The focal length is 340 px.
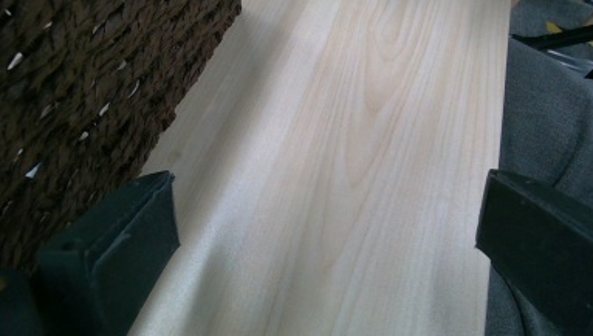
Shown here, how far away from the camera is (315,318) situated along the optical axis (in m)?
0.133

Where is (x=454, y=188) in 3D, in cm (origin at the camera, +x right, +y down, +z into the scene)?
(7.7, 1.0, 16.5)

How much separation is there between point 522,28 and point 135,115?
4.880 ft

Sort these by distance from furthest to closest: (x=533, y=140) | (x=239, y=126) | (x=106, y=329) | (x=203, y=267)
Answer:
1. (x=533, y=140)
2. (x=239, y=126)
3. (x=203, y=267)
4. (x=106, y=329)

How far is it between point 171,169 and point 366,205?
8.8 cm

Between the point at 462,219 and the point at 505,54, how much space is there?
4.56 inches

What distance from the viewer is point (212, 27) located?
0.514 feet

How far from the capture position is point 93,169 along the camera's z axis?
10.9cm

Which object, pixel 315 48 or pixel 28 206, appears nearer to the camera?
pixel 28 206

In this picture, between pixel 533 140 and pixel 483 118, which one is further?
pixel 533 140

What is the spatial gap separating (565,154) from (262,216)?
25.1 centimetres

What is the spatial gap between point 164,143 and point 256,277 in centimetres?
7.1

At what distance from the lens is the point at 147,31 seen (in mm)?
112

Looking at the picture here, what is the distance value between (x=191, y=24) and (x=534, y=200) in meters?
0.135

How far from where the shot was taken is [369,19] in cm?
20.0

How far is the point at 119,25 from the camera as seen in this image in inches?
3.79

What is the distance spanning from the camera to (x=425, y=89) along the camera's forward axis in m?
0.186

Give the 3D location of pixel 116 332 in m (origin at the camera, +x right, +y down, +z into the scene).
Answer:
(-0.036, 0.032, 0.066)

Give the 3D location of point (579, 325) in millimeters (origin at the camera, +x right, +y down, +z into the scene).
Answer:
(54, 30, 64)

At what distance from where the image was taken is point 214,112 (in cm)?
16.0

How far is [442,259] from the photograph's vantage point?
15.0 centimetres

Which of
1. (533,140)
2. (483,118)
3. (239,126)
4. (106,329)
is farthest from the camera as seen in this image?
(533,140)

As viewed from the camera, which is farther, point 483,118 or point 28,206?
point 483,118
